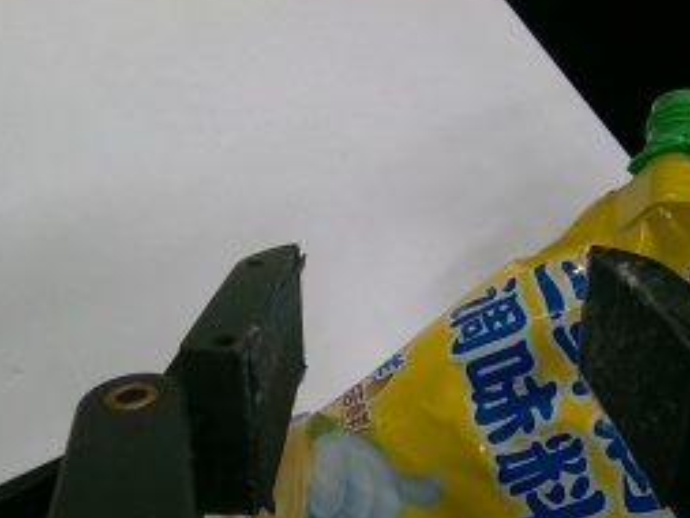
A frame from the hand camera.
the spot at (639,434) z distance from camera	8.0 centimetres
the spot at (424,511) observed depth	14.0 centimetres
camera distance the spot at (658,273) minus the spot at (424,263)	-24.1 centimetres
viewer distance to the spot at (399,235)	32.9 centimetres
